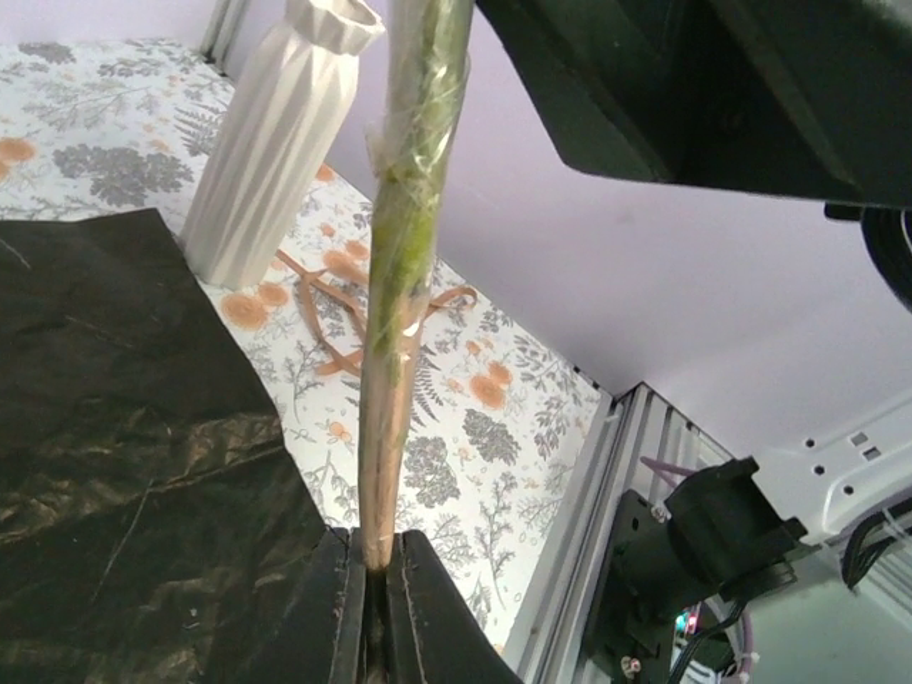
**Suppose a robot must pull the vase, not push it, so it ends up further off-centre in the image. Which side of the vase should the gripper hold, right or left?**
left

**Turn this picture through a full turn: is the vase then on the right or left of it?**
left

